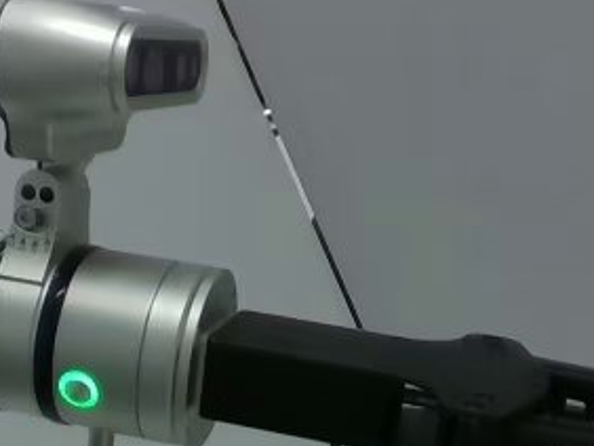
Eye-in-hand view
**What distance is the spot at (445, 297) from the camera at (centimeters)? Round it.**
approximately 87 cm

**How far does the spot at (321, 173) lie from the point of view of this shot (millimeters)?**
approximately 945 mm

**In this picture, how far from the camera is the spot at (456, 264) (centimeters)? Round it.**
approximately 85 cm

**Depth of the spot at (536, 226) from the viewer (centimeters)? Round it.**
approximately 78 cm

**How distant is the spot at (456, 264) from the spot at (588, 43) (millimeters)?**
approximately 191 mm

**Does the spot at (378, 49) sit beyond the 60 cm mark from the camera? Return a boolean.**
true

